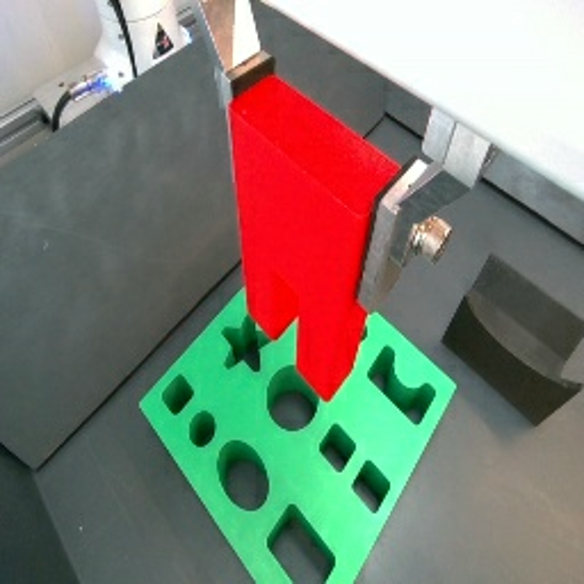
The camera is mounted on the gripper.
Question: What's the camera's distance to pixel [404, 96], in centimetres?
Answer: 58.9

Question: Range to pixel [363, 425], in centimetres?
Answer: 34.6

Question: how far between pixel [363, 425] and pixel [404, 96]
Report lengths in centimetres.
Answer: 43.6

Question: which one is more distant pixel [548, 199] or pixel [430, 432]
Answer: pixel [548, 199]

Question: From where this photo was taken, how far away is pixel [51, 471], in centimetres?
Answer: 38.1

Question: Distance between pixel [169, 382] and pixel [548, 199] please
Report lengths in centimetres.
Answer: 53.7

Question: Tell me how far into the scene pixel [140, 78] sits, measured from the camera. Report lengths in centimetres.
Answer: 40.6

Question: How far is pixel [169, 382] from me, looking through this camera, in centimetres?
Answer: 36.9

